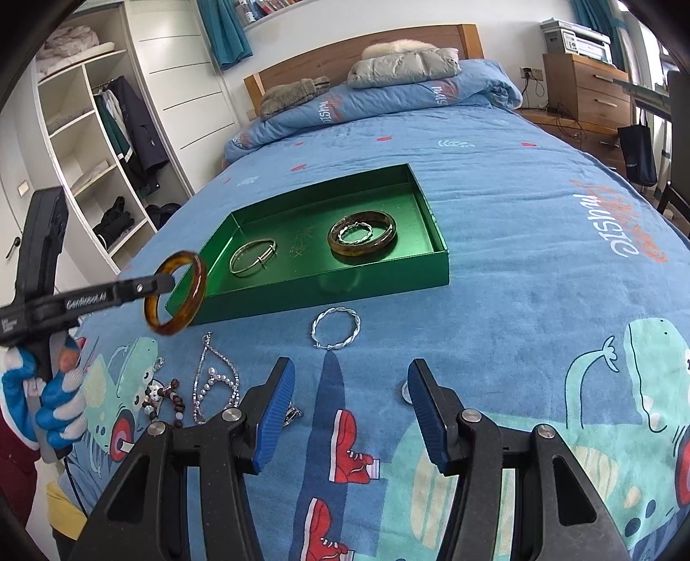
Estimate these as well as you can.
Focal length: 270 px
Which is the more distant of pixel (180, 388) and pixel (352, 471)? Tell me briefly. Probably pixel (180, 388).
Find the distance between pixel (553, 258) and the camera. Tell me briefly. Depth: 19.5 cm.
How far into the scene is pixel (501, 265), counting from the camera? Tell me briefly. 20.9 cm.
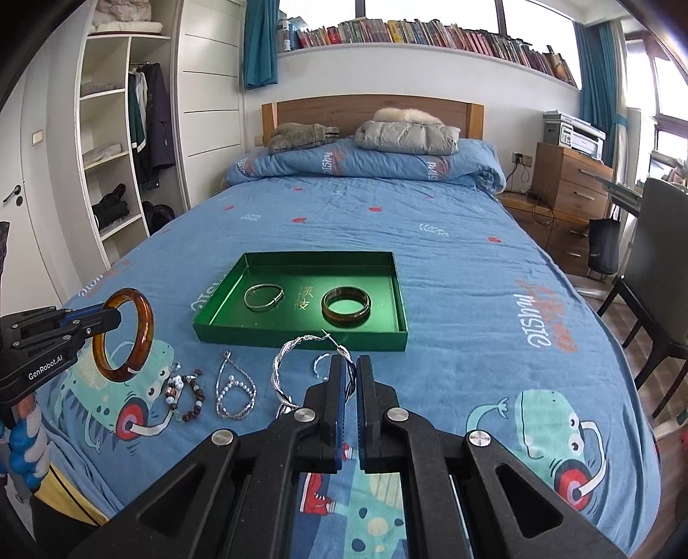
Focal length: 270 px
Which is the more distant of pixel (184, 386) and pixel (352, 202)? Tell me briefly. Probably pixel (352, 202).
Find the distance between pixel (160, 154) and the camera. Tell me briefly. Depth: 105.8 cm.
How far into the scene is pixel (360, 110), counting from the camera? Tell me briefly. 146.9 cm.
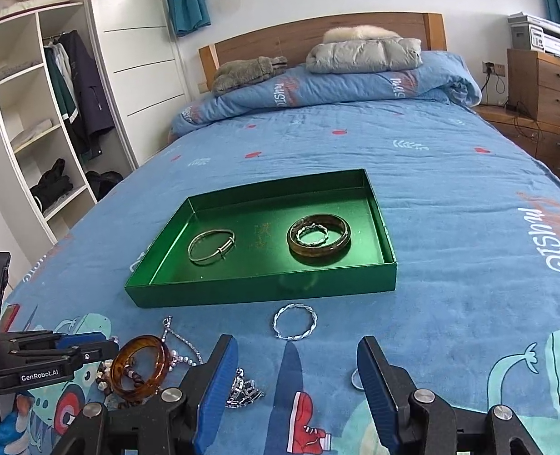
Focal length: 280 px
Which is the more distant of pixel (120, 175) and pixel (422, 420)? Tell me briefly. Probably pixel (120, 175).
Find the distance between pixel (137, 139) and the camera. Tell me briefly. Depth: 146.4 cm.
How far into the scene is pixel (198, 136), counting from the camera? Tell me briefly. 120.9 cm.
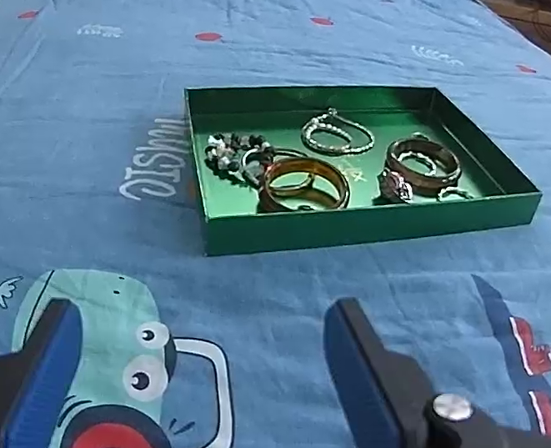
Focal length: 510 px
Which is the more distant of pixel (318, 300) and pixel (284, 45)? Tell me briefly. Probably pixel (284, 45).
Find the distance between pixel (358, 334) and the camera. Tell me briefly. Depth: 10.2 cm.
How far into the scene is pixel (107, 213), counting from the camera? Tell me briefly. 39.4 cm.
